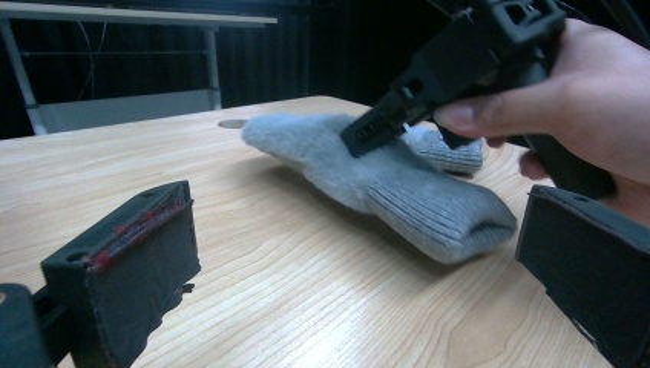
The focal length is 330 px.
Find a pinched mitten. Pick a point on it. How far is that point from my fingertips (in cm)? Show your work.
Where the fingertips would meet: pixel (353, 206), depth ≈ 11.4 cm
Pinched mitten: pixel (448, 215), depth ≈ 18.0 cm
Ahead = object depth - fingertip depth = 18.0 - 11.4 = 6.6 cm
Right of the fingertips ≈ 5.7 cm
Down from the fingertips ≈ 0.9 cm
Total distance = √(ahead² + right² + down²) = √(6.6² + 5.7² + 0.9²) = 8.8 cm
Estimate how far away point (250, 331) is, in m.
0.158
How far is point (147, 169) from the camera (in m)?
0.318
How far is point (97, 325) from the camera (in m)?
0.055
